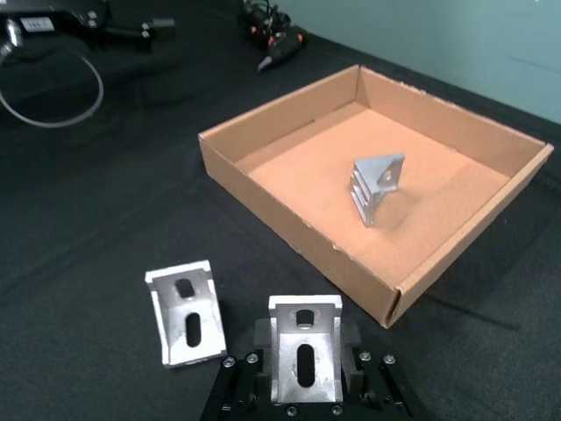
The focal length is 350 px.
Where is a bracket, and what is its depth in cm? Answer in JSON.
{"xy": [374, 177], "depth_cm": 25.0}
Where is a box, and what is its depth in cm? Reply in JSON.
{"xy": [285, 155], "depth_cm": 32.8}
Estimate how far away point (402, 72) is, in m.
0.447
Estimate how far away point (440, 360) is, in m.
0.195
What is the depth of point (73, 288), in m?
0.230
